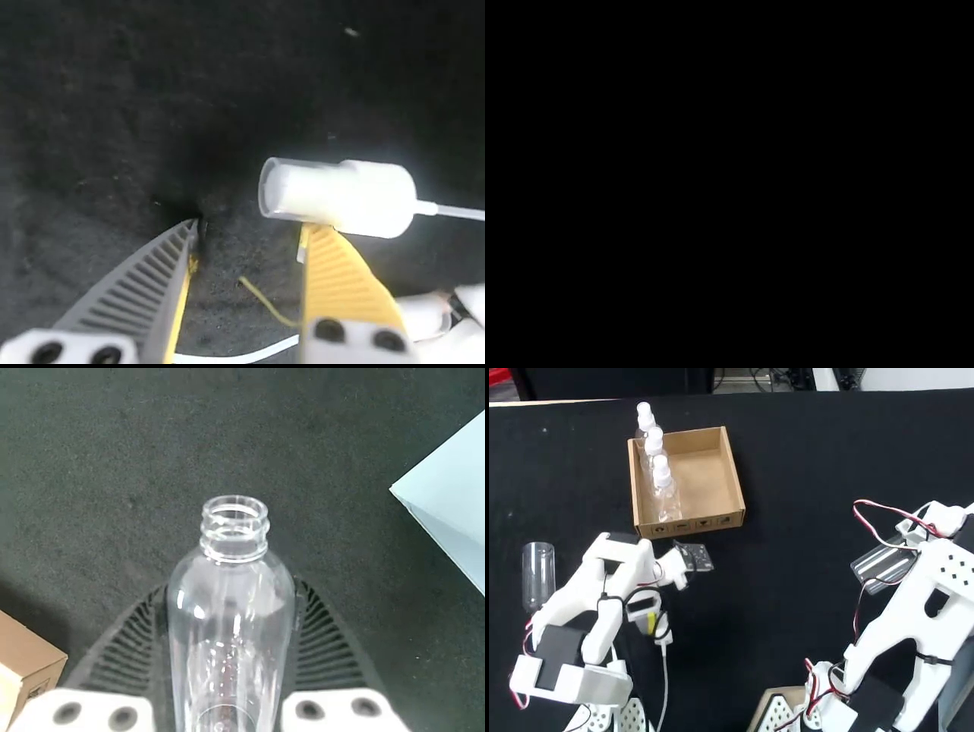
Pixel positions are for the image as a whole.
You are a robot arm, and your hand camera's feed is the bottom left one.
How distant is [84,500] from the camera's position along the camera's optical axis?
297 millimetres

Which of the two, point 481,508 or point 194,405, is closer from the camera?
point 481,508

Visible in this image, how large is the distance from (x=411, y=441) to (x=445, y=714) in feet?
0.625

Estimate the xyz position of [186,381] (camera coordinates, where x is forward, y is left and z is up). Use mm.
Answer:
(269, 40, 128)

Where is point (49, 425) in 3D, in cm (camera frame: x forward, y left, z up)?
(30.1, 16.5, 10.5)

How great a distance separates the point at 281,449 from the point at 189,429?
0.075m

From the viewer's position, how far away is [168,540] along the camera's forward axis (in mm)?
280

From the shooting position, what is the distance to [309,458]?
9.88 inches

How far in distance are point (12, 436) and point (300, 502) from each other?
0.868 ft

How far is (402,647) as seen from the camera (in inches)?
9.61

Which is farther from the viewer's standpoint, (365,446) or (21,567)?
(21,567)

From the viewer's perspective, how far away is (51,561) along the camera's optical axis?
12.17 inches

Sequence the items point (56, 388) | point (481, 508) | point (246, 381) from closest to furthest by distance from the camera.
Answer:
point (481, 508), point (246, 381), point (56, 388)

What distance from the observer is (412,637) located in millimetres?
242

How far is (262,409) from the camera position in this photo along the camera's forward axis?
0.257 meters

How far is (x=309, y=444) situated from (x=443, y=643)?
0.549 feet

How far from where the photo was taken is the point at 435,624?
0.238m
